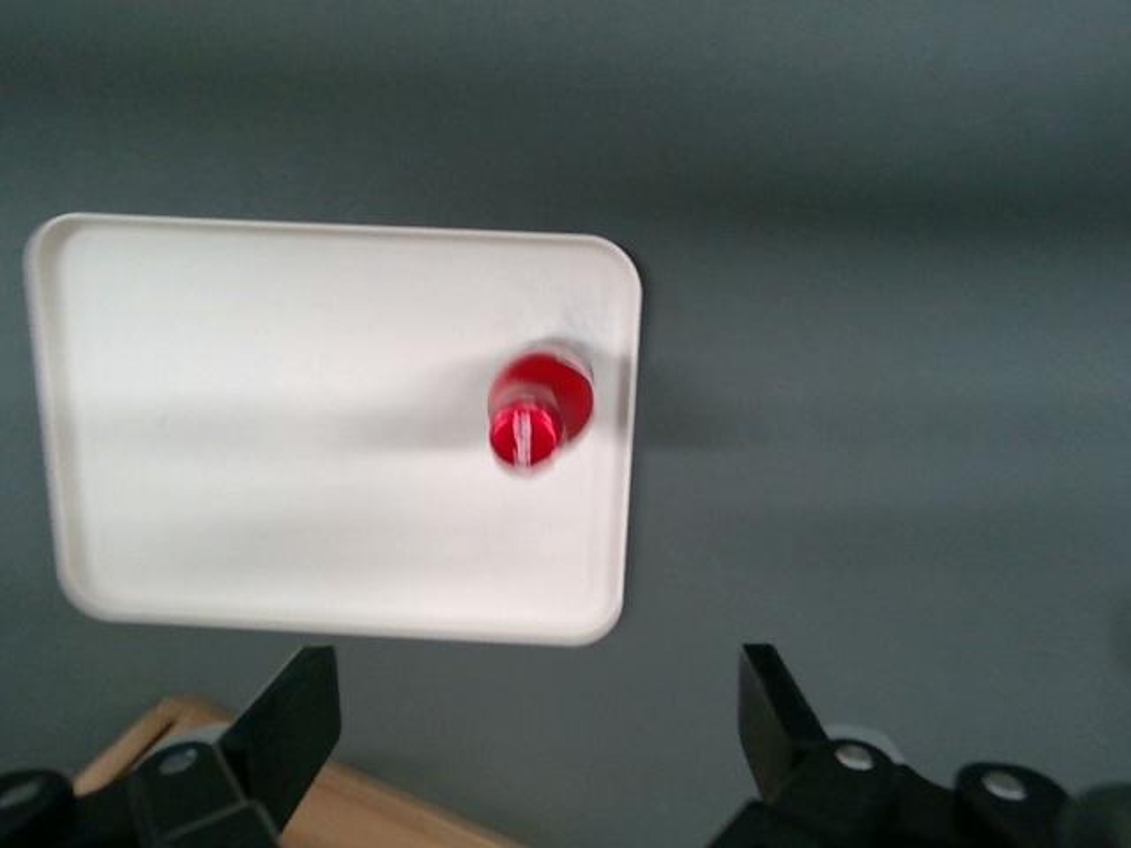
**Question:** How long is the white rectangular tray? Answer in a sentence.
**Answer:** The overall length of the white rectangular tray works out to 0.386 m.

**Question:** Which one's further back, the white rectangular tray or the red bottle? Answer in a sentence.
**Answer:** Between the white rectangular tray and the red bottle, the greater distance from the camera belongs to the white rectangular tray.

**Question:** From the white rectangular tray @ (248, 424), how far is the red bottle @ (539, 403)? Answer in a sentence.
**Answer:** A straight line from the white rectangular tray @ (248, 424) to the red bottle @ (539, 403) would be 0.268 m long.

